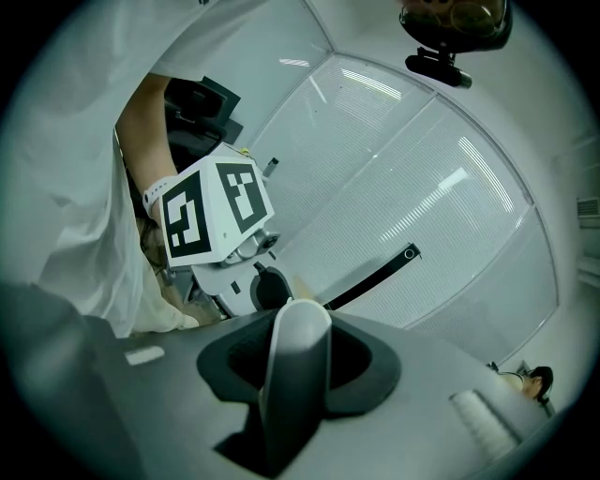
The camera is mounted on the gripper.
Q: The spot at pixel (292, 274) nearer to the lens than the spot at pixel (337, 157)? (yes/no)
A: No
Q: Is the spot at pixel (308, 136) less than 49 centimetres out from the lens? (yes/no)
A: No
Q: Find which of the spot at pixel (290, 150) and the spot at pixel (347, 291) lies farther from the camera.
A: spot at pixel (290, 150)
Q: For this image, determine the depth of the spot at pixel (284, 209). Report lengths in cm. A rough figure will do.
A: 123
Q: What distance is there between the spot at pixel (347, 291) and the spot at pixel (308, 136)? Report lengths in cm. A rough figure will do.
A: 122
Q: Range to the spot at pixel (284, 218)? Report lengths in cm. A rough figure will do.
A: 125
